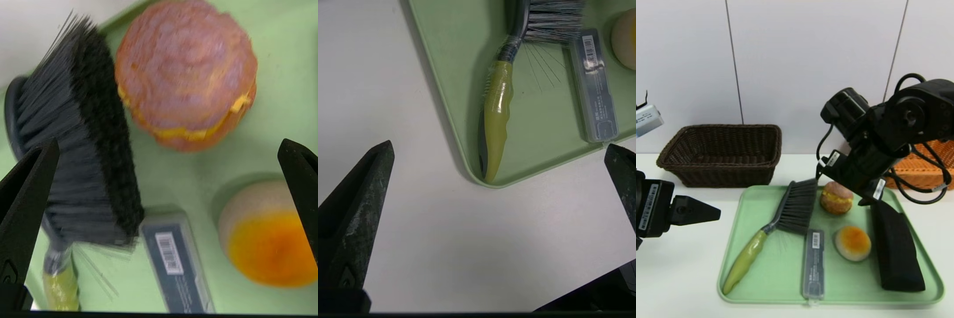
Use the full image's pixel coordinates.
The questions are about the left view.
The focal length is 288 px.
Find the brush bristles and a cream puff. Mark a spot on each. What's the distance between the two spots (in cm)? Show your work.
Brush bristles: at (78, 145), depth ≈ 16.6 cm
Cream puff: at (187, 73), depth ≈ 12.4 cm
Difference across the image ≈ 6.3 cm
Depth difference = 16.6 - 12.4 = 4.2 cm
Distance = √(difference across the image² + depth difference²) = √(6.3² + 4.2²) = 7.6 cm
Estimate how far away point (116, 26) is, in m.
0.19
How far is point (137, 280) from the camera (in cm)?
24.8
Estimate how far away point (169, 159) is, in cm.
20.2
